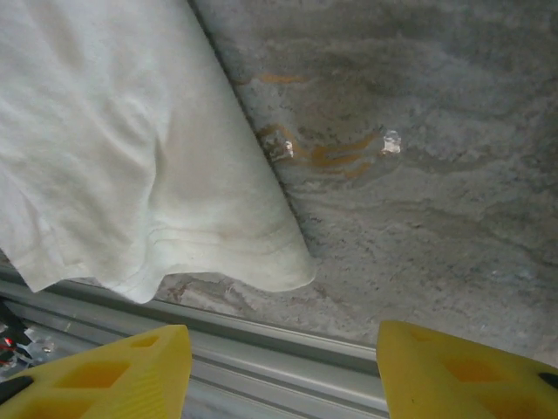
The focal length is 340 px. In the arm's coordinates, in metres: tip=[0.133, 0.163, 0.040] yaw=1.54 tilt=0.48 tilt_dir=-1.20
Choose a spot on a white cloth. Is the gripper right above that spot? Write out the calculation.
White cloth: at (138, 179)
Going straight down, the gripper lands at: (314, 280)
Gap right in the picture ≈ -0.071 m
Gap up in the picture ≈ 0.020 m
Picture right, in the arm's axes = (cos(yaw), sin(yaw)) = (cos(1.54), sin(1.54)) = (0.031, 1.000)
Picture up, in the arm's axes = (-sin(yaw), cos(yaw)) = (-1.000, 0.031)
Move = gap right × picture right + gap up × picture up = -0.071 × (0.031, 1.000) + 0.020 × (-1.000, 0.031) = (-0.022, -0.070) m
Target = tip + move = (0.133, 0.163) + (-0.022, -0.070) = (0.111, 0.093) m
Distance to move = √((-0.022)² + (-0.070)²) = 0.073 m
Lined up (within 0.02 m)? 0.073 ≥ 0.02, so no
